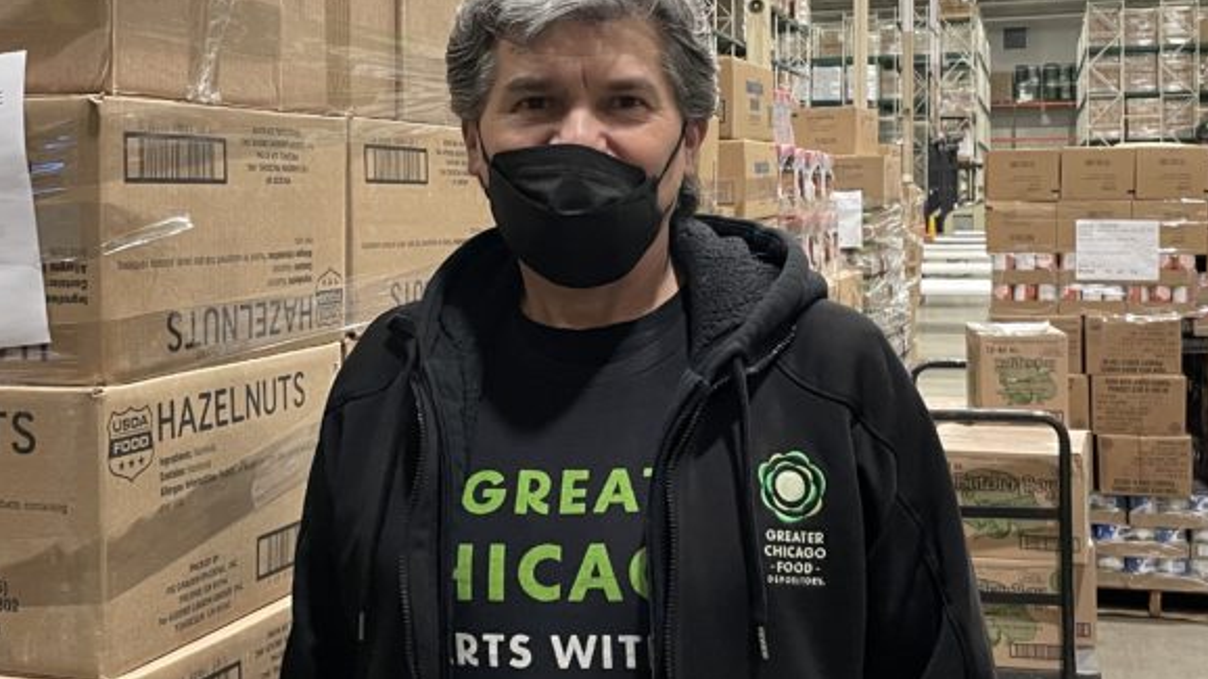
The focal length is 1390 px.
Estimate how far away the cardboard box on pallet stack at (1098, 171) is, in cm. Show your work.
Edges: (1060, 173), (1135, 173)
Real size ≈ 37.6 cm
Size in the image = 1135 - 1060 = 75 px
Distance from the camera = focal length * real size / size in the image = 1390 * 37.6 / 75 = 696.9 cm
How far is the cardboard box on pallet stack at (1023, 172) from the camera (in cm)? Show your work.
Edges: (984, 176), (1060, 176)
Real size ≈ 38.5 cm
Size in the image = 1060 - 984 = 76 px
Distance from the camera = focal length * real size / size in the image = 1390 * 38.5 / 76 = 704.1 cm
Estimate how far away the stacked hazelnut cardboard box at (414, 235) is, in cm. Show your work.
Edges: (357, 118), (357, 331)
Real size ≈ 34.2 cm
Size in the image = 331 - 118 = 213 px
Distance from the camera = focal length * real size / size in the image = 1390 * 34.2 / 213 = 223.2 cm
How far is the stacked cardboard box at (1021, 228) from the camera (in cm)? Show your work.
Edges: (985, 228), (1057, 228)
Real size ≈ 36.7 cm
Size in the image = 1057 - 985 = 72 px
Distance from the camera = focal length * real size / size in the image = 1390 * 36.7 / 72 = 708.5 cm
